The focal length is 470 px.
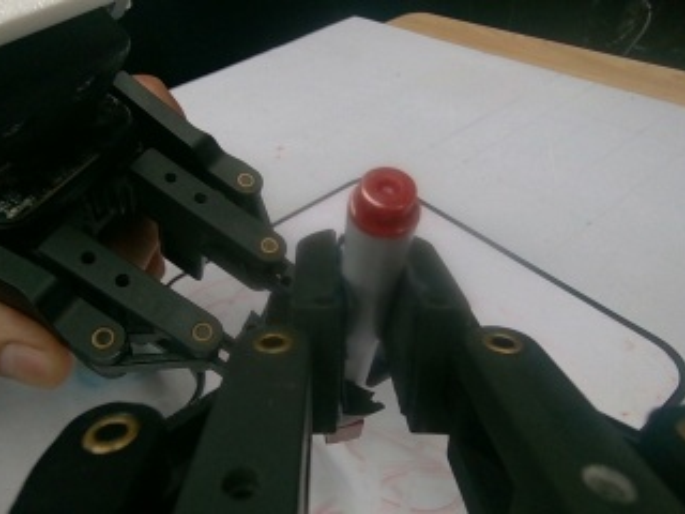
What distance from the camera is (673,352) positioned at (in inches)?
7.71

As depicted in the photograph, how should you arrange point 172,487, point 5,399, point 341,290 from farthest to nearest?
point 5,399 > point 341,290 > point 172,487

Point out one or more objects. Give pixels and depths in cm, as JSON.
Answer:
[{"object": "marker", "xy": [373, 268], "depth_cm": 8.5}]

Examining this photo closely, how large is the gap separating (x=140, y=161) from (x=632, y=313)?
0.213 metres

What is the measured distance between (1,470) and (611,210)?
0.326 metres

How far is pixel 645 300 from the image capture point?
0.719 ft

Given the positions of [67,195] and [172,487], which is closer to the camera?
[172,487]

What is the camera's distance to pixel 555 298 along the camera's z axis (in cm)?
22.2

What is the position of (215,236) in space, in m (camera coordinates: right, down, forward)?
(-0.036, -0.006, 0.131)

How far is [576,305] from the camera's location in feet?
0.717

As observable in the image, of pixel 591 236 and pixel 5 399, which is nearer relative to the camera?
pixel 5 399

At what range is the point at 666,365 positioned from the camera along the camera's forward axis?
0.630ft

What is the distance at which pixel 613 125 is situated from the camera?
328 mm

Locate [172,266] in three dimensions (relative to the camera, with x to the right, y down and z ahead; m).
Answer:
(-0.099, 0.006, 0.266)

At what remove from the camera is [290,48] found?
50.8cm

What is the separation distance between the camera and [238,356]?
68 millimetres

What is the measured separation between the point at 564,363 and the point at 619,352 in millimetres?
24

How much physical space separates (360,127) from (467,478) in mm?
323
